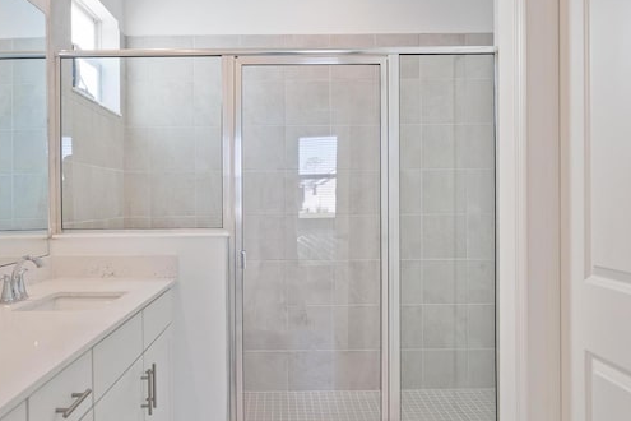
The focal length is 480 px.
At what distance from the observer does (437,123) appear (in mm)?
2339

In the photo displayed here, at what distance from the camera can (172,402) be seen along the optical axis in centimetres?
210

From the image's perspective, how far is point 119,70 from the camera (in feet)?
7.69

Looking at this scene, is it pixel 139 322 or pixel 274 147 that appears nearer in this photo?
pixel 139 322

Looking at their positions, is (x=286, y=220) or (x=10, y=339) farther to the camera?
(x=286, y=220)

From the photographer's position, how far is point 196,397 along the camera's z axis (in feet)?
7.07

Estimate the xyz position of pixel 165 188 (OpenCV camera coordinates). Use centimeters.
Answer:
(-77, -11, 240)

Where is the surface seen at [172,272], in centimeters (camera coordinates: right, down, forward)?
(-64, 28, 212)

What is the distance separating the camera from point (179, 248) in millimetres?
2124

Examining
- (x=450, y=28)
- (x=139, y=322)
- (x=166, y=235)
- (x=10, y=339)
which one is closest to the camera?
(x=10, y=339)

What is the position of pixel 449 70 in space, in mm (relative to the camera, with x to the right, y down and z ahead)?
(636, -668, 2298)

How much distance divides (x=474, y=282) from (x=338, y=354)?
30.3 inches

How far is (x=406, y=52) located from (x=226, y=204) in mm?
1120

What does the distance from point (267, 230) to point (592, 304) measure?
150cm

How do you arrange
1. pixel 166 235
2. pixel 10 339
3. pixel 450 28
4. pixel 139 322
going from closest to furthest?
1. pixel 10 339
2. pixel 139 322
3. pixel 166 235
4. pixel 450 28

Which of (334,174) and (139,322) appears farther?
(334,174)

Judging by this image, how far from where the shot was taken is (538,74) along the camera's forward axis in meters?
1.34

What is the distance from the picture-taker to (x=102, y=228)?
2.32 meters

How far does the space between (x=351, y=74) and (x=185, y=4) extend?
1.45 metres

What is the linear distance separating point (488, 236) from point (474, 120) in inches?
22.2

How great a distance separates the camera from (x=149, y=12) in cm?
305

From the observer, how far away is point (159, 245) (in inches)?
83.3

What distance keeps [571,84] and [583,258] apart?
458 millimetres
